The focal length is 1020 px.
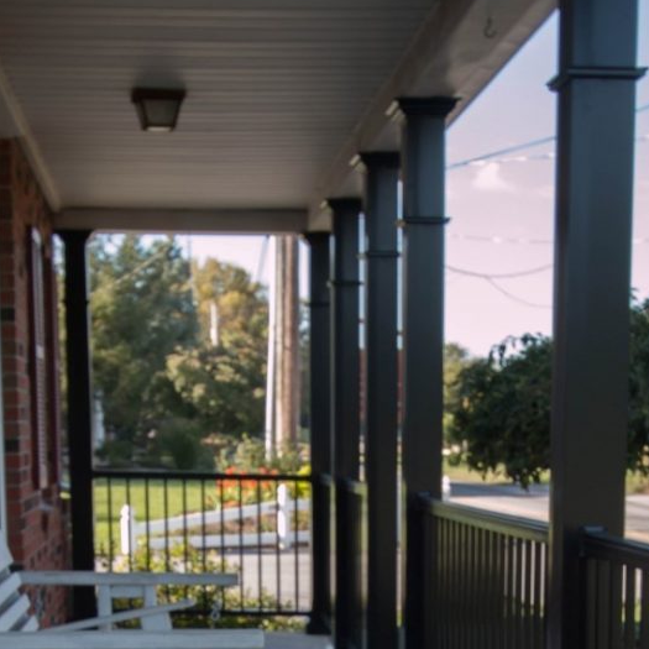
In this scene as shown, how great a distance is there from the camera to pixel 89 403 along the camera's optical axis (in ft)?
20.3

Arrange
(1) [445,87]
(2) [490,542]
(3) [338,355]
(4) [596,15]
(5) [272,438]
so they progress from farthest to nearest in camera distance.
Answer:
1. (5) [272,438]
2. (3) [338,355]
3. (1) [445,87]
4. (2) [490,542]
5. (4) [596,15]

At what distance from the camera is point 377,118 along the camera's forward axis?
3.73 metres

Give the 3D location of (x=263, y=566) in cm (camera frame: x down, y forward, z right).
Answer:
(242, 1025, -61)

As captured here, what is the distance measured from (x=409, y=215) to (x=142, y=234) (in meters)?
3.28

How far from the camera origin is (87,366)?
243 inches

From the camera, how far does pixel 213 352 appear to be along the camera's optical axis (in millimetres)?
23112

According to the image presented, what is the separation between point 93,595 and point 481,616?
12.5 feet

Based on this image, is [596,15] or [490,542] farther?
[490,542]

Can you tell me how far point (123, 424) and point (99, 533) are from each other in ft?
33.9

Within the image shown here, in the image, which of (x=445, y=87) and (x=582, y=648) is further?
(x=445, y=87)

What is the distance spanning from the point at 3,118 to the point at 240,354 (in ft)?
63.6

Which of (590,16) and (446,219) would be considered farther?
(446,219)

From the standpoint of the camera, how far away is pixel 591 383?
1.96 metres

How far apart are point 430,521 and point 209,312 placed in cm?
2253

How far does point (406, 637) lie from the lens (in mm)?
3362

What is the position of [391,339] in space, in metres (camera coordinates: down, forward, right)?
(0.06, 4.08, 0.27)

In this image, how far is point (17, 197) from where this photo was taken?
4.55 m

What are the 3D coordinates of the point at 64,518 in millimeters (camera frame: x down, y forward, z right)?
(1153, 6085, -1543)

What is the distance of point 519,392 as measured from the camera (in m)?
5.37

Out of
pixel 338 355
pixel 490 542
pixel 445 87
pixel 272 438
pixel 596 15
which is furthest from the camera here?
pixel 272 438

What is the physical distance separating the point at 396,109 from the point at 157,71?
823 mm

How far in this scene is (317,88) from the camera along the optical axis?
3647 millimetres
